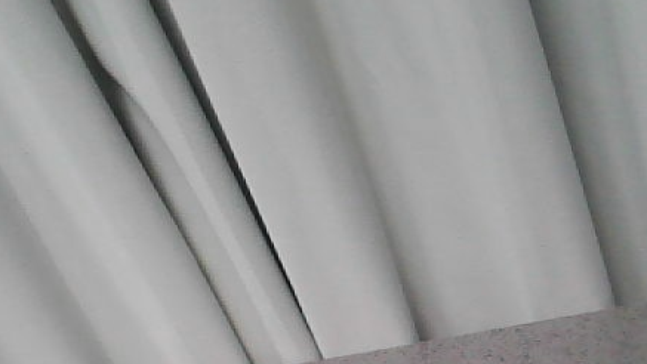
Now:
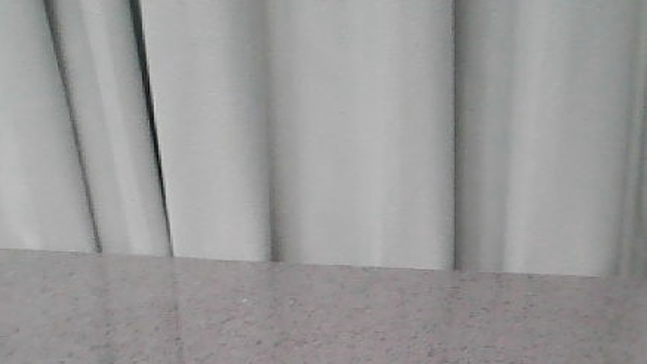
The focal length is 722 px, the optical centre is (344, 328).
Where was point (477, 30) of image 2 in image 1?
[581, 60]
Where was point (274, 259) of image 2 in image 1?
[422, 338]
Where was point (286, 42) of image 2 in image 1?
[380, 129]
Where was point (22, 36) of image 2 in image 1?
[136, 199]
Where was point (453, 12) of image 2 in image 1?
[550, 50]
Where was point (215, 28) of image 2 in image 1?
[309, 142]
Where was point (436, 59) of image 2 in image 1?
[543, 105]
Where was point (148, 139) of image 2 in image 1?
[272, 258]
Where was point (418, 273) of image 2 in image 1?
[577, 320]
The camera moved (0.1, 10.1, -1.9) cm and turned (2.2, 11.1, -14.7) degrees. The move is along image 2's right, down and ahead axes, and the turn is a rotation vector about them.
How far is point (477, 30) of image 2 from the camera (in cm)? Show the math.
Same point in image 1: (581, 60)
Lens distortion: small
Corrected for the turn = (581, 60) rotated by (-2.2, -11.1, 14.7) degrees = (485, 151)
Parallax in y = 151 - 30 = 121 px
Pixels from centre = 151 - 328 = -177 px
Depth = (focal length * move down - pixels from centre * move ahead) / parallax = (722 * 10.1 - (-177) * (-1.9)) / 121 = (7292.2 - 336.3) / 121 = 6955.9 / 121 = 57.5 cm
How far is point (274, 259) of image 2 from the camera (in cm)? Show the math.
Same point in image 1: (422, 338)
Lens distortion: small
Corrected for the turn = (422, 338) rotated by (-2.2, -11.1, 14.7) degrees = (275, 367)
Parallax in y = 367 - 259 = 108 px
Pixels from centre = 367 - 328 = 39 px
Depth = (focal length * move down - pixels from centre * move ahead) / parallax = (722 * 10.1 - 39 * (-1.9)) / 108 = (7292.2 - (-74.1)) / 108 = 7366.3 / 108 = 68.2 cm
